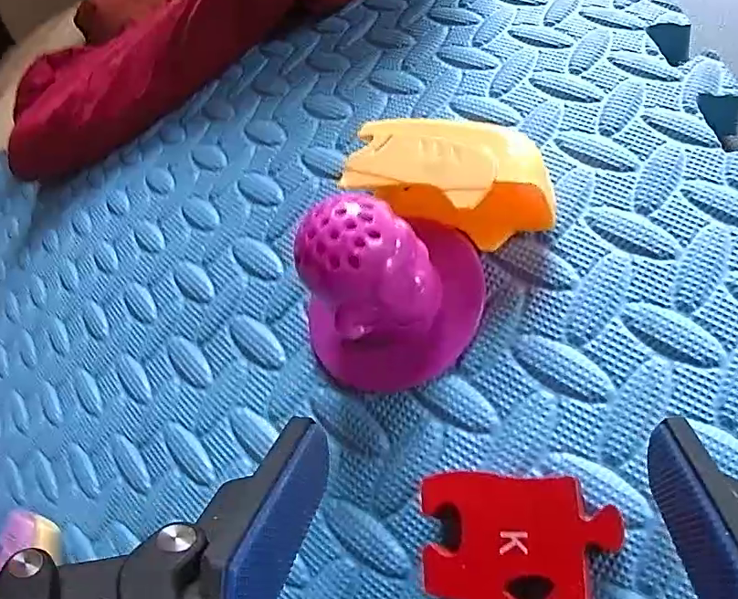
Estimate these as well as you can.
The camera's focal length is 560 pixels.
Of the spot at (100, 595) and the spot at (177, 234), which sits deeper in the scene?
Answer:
The spot at (177, 234) sits farther back.
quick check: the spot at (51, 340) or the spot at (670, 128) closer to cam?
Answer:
Looks like the spot at (670, 128).
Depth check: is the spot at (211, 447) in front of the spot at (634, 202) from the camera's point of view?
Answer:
No.
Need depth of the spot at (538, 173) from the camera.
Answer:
The camera is 14.4 centimetres from the spot at (538, 173).
